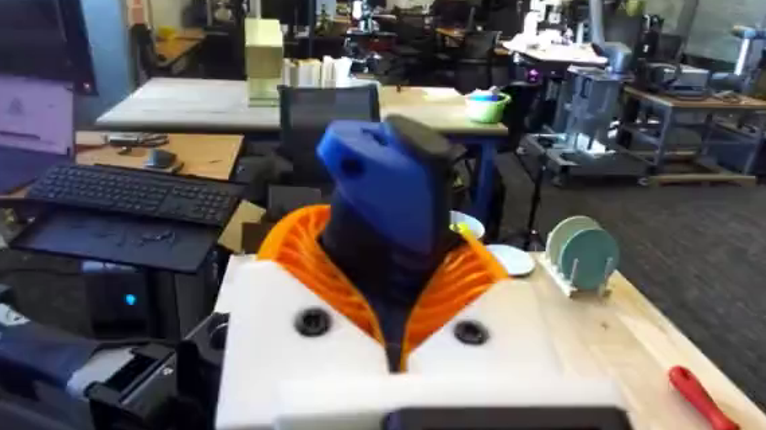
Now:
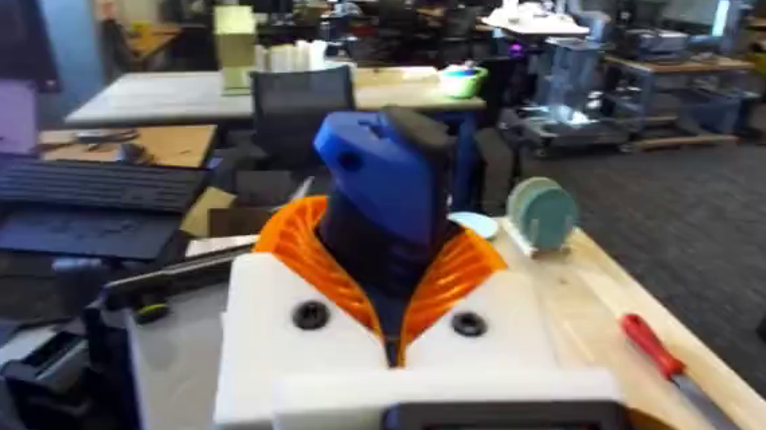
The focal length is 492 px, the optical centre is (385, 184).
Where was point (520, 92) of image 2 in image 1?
[539, 118]
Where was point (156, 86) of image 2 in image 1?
[183, 92]
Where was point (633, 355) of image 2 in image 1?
[682, 408]
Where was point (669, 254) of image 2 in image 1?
[687, 293]
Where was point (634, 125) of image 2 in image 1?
[653, 159]
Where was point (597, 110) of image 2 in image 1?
[615, 142]
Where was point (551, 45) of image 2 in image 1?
[572, 73]
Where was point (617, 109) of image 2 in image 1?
[636, 141]
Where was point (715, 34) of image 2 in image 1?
[737, 72]
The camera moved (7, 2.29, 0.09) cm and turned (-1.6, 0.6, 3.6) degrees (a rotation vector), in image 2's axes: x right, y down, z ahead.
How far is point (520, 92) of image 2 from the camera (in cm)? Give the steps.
Same point in image 1: (539, 118)
Lens distortion: small
Without the rotation = (539, 118) rotated by (1.6, -0.6, -3.6) degrees = (529, 95)
Shift in x = 529 - 520 = 9 px, too small to triangulate
Depth ≈ 382.6 cm
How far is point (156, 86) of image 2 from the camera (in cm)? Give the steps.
Same point in image 1: (183, 92)
Lens distortion: small
Without the rotation = (183, 92) rotated by (1.6, -0.6, -3.6) degrees = (170, 90)
Shift in x = 170 - 156 = 14 px
Pixels from centre = 170 - 385 = -215 px
Depth = (focal length · move right - pixels from centre · move ahead) / shift = (492 · 7 - (-215) · 0.09) / 14 = (3444 - (-19.35)) / 14 = 3463.35 / 14 = 247.4 cm
